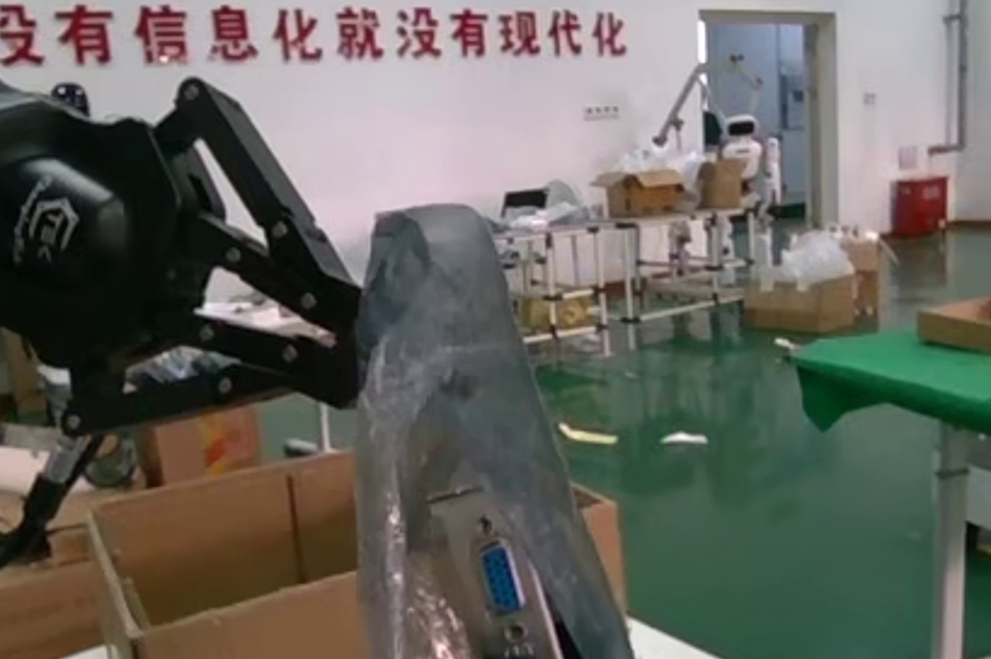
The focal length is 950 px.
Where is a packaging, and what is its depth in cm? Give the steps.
Pixel: (219, 442)
Edges: (138, 459), (259, 434)
Size in pixels = √((259 - 138)² + (459 - 434)²) = 124 px
Physical size ≈ 26.3 cm
Distance from the camera = focal length · physical size / size in pixels = 950 · 26.3 / 124 = 201.5 cm
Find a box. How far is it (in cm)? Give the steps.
Pixel: (820, 308)
Edges: (744, 315), (853, 303)
Size in pixels = √((853 - 744)² + (315 - 303)²) = 110 px
Physical size ≈ 55.1 cm
Distance from the camera = focal length · physical size / size in pixels = 950 · 55.1 / 110 = 475.9 cm
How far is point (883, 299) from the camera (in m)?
5.339
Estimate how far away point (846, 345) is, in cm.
165.4
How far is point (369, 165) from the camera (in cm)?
560.3
